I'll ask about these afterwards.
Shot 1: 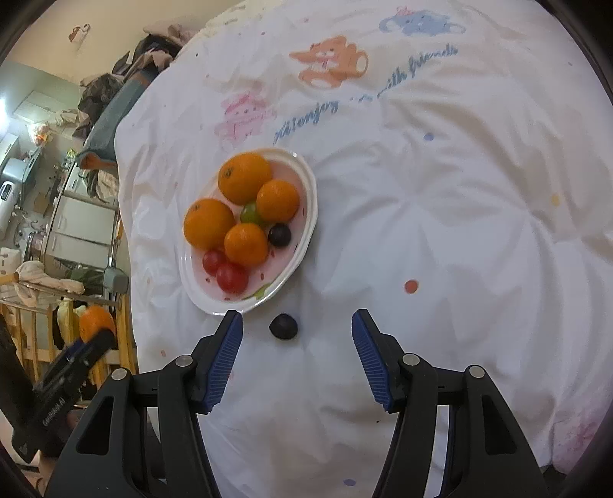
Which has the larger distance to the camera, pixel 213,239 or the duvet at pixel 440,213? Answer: Pixel 213,239 lies farther out.
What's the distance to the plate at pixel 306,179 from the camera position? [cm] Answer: Roughly 21.7 centimeters.
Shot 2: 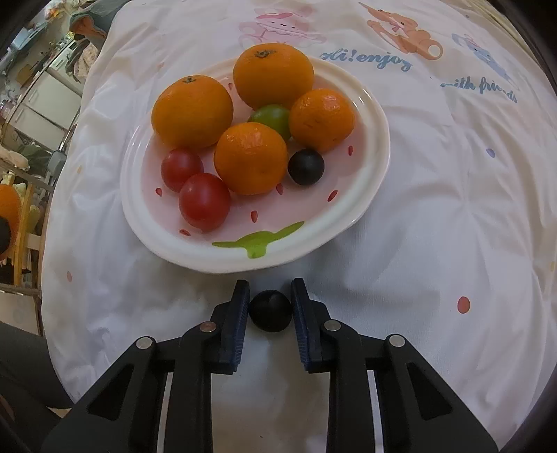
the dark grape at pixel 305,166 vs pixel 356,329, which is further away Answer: I'd go with the dark grape at pixel 305,166.
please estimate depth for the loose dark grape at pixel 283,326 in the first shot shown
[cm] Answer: The depth is 19.8 centimeters.
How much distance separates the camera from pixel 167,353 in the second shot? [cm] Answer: Pixel 167,353 in the second shot sits about 6.7 centimeters away.
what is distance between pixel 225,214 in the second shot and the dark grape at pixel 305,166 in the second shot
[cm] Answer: That's roughly 5.4 centimeters.
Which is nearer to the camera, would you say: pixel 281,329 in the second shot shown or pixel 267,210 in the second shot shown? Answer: pixel 281,329 in the second shot shown
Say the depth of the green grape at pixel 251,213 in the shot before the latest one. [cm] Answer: Looks like 23.8 centimeters.
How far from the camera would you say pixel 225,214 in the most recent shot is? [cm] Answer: Roughly 12.1 centimeters from the viewpoint.
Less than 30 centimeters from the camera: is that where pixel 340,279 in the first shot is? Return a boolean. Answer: True
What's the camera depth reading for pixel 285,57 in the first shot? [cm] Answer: Roughly 27.2 centimeters from the viewpoint.
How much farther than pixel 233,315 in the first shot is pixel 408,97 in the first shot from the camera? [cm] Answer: About 6.9 centimeters further away.
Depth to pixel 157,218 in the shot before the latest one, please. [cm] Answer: 36.2 centimeters.
